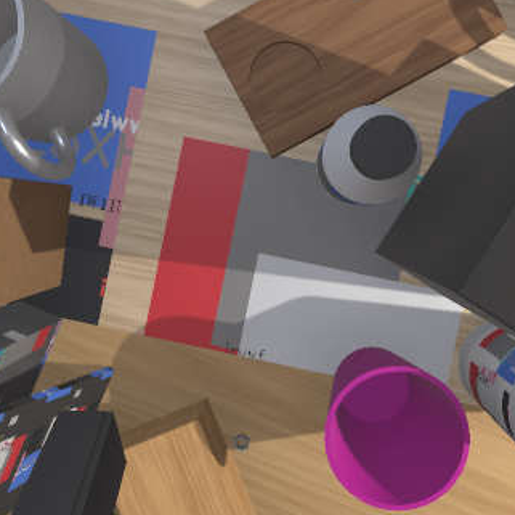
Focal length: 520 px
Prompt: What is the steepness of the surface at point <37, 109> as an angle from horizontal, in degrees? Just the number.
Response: 90

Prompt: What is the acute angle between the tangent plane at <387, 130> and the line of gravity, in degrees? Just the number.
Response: 90

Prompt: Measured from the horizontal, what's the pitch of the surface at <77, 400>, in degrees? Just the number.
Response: 77

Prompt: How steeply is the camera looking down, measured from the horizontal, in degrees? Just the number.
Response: 84

